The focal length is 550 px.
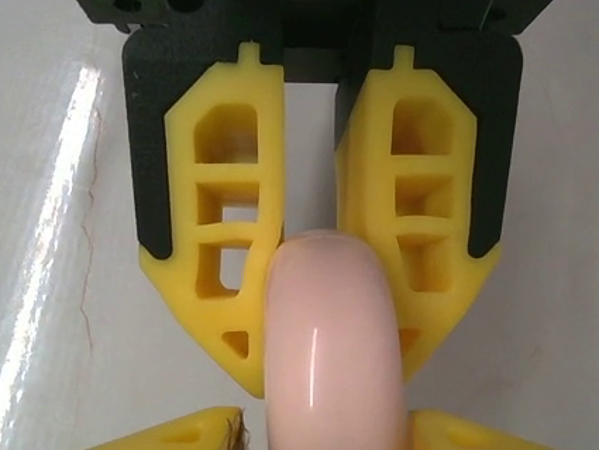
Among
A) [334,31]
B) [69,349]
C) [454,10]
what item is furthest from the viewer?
[69,349]

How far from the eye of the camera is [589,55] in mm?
249

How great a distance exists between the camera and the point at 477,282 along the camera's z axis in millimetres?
100

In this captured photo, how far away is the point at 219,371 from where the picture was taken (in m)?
0.202

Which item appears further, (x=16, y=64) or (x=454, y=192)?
(x=16, y=64)

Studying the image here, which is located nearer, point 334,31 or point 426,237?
point 426,237

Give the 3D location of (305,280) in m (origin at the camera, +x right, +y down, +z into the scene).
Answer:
(0.001, 0.008, 0.082)

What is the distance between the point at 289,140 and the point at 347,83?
10.1 cm

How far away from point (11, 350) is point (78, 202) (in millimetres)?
58

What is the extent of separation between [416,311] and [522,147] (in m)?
0.161

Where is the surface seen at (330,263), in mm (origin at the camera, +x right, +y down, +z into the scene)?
(5, 6, 84)

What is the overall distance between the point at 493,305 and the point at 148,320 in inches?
5.25

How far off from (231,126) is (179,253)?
0.080ft

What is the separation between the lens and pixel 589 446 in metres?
0.206

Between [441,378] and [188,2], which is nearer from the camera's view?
[188,2]

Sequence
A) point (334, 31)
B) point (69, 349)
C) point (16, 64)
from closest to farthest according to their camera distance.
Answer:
point (334, 31) < point (69, 349) < point (16, 64)

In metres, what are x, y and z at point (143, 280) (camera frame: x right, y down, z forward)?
(-0.058, 0.021, 0.207)

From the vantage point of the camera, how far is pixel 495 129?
9.6 cm

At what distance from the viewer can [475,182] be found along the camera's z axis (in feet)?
0.318

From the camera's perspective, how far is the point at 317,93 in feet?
0.762

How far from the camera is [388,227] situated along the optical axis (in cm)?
9.8

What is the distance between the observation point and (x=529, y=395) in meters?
0.209
